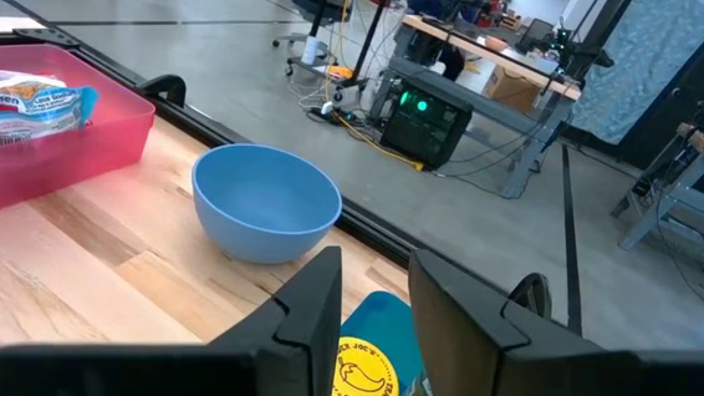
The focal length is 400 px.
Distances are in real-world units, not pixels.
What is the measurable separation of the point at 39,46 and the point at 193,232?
312mm

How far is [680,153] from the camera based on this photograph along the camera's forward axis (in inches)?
123.19

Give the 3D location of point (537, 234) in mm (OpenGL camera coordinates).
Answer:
(1245, -246, -2748)

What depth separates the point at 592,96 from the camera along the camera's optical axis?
5.120m

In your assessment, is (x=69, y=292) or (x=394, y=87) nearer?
(x=69, y=292)

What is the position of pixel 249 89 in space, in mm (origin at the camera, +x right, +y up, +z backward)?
(-776, 822, -3029)

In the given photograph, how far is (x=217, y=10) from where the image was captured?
14.566ft

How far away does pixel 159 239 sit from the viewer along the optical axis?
387 millimetres

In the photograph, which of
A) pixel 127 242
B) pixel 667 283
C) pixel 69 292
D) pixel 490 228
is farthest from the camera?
pixel 667 283

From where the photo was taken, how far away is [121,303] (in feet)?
1.046

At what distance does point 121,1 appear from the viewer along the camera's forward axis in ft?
11.895

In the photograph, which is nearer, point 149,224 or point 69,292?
point 69,292

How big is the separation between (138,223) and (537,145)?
2967 mm

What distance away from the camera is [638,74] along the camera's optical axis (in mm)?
4873

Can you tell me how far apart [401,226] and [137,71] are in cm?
200.4

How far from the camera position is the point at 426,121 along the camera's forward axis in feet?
9.469

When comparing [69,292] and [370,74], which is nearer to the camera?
[69,292]

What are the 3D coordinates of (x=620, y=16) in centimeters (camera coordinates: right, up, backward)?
(307.6, 207.9, -469.6)

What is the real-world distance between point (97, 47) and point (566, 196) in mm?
3862

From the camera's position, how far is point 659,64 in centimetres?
477.9

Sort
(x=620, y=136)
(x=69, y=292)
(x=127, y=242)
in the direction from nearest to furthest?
(x=69, y=292) → (x=127, y=242) → (x=620, y=136)

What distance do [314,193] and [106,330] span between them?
0.233 m

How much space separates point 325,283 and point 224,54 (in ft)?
12.348
